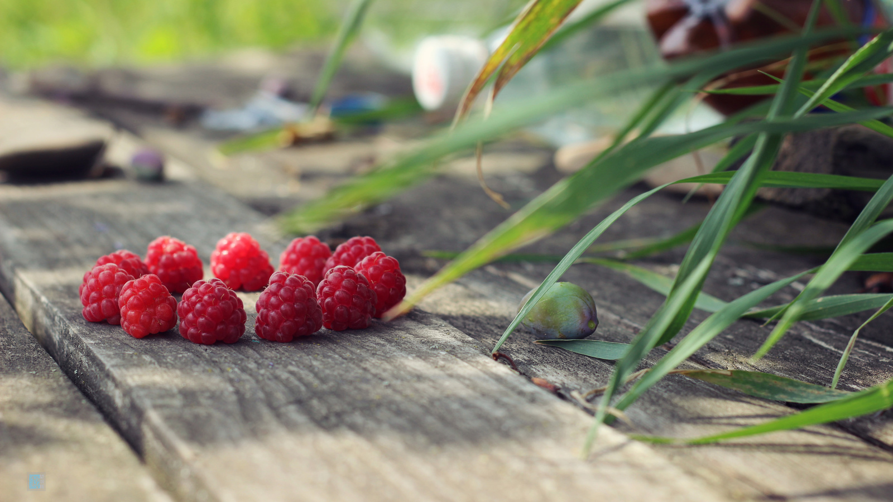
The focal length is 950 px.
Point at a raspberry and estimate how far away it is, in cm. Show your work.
Pixel: (211, 313)
Endpoints: (181, 301), (244, 327)
Apparent size = √((244 - 181)² + (327 - 301)²) = 68 px
Actual size ≈ 2.0 cm
Depth = focal length · actual size / apparent size = 950 · 2.0 / 68 = 27.9 cm
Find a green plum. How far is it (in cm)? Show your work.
Pixel: (562, 313)
Endpoints: (518, 309), (596, 313)
Apparent size = √((596 - 518)² + (313 - 309)²) = 78 px
Actual size ≈ 2.4 cm
Depth = focal length · actual size / apparent size = 950 · 2.4 / 78 = 29.2 cm
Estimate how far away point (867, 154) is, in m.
0.36
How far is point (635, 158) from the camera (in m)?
0.21
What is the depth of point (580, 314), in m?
0.29
